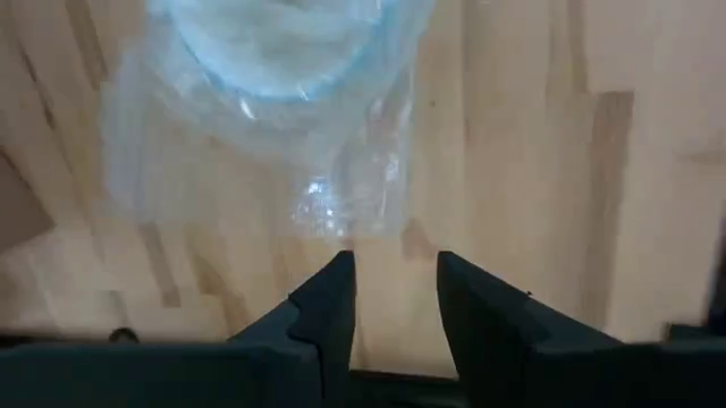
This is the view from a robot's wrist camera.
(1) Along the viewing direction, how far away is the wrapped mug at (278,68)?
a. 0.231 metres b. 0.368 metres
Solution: a.
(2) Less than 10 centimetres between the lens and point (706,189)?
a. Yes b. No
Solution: b.
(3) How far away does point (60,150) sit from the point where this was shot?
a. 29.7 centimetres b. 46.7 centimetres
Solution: a.
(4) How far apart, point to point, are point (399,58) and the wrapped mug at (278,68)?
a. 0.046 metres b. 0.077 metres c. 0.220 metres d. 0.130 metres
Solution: b.
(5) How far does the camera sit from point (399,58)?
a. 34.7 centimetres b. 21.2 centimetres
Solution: b.
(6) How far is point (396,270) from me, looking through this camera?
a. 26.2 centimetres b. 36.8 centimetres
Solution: a.
